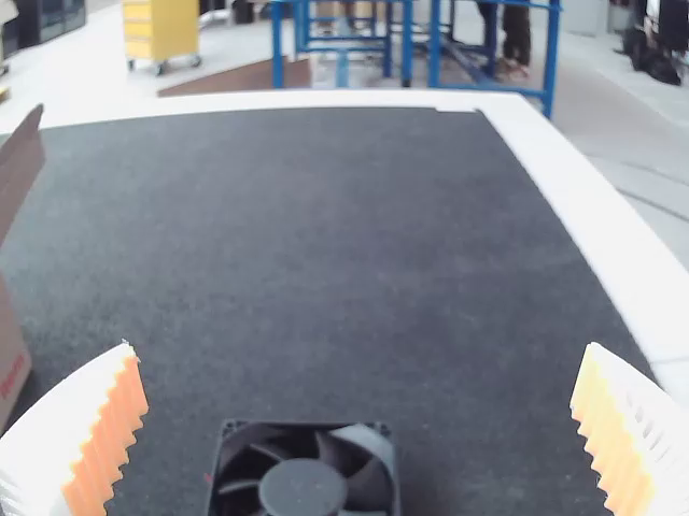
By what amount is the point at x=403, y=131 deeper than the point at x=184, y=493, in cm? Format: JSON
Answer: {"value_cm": 54.6}
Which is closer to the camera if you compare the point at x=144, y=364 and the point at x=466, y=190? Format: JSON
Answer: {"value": "point at x=144, y=364"}
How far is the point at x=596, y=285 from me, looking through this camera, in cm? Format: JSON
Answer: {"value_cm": 49.3}
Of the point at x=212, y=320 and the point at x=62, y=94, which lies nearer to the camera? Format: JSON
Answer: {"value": "point at x=212, y=320"}
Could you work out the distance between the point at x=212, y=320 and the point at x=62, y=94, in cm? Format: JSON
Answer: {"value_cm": 504.4}
